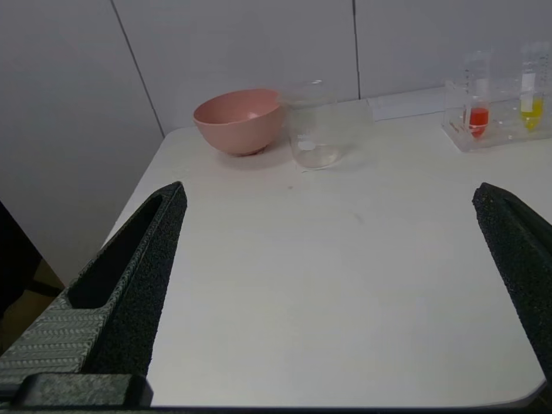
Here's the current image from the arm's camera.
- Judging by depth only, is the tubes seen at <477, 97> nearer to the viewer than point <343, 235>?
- No.
